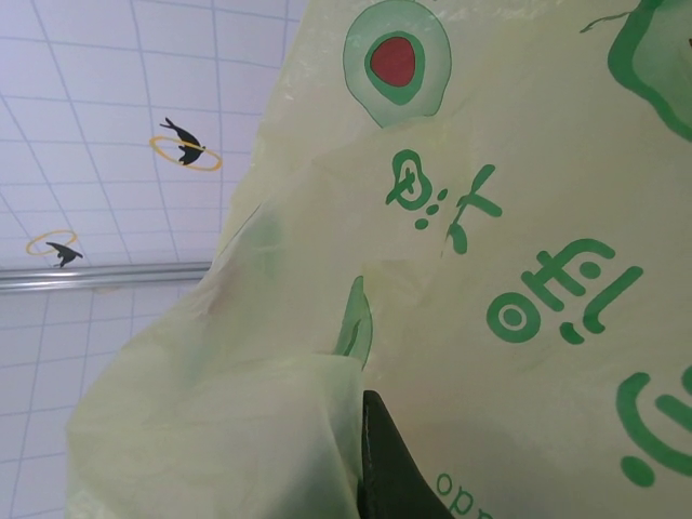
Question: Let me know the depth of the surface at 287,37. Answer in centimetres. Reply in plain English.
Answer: Looking through the camera, the surface at 287,37 is about 51.0 cm away.

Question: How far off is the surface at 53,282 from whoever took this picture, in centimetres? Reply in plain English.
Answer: The surface at 53,282 sits 80.9 cm from the camera.

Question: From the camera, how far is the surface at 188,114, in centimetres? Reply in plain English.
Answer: The surface at 188,114 has a depth from the camera of 58.1 cm.

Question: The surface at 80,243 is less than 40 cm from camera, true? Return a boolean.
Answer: False

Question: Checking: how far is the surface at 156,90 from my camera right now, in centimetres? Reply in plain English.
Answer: From where the picture was taken, the surface at 156,90 is about 54.2 cm away.

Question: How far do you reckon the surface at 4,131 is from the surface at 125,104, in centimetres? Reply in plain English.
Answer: In the real scene, the surface at 4,131 and the surface at 125,104 are separated by 16.5 cm, point to point.

